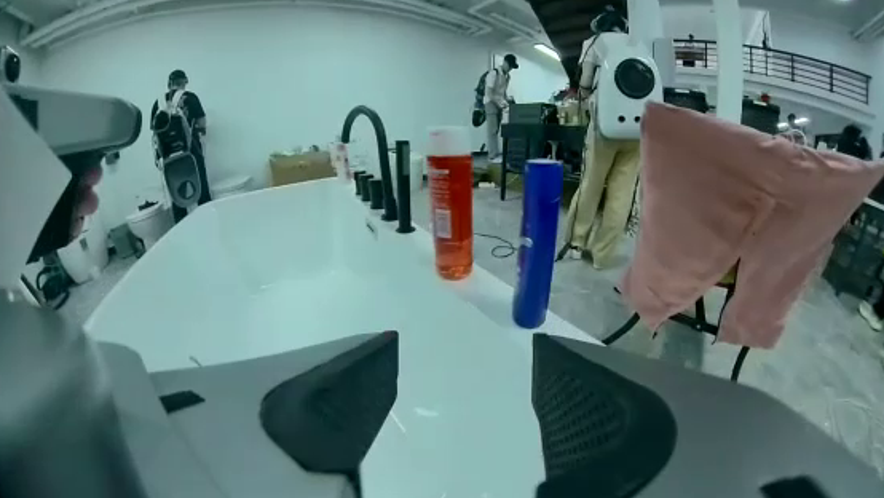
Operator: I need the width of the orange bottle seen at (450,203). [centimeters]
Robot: I'd say 5.7 cm.
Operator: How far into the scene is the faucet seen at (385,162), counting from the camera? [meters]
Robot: 0.565 m or so.
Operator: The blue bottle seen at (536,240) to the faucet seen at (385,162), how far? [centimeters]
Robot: About 45.9 cm.
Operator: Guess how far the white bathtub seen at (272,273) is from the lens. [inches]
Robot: Roughly 38.0 in from the viewpoint.
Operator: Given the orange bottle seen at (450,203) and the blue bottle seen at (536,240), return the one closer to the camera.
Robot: The blue bottle is the nearer one.
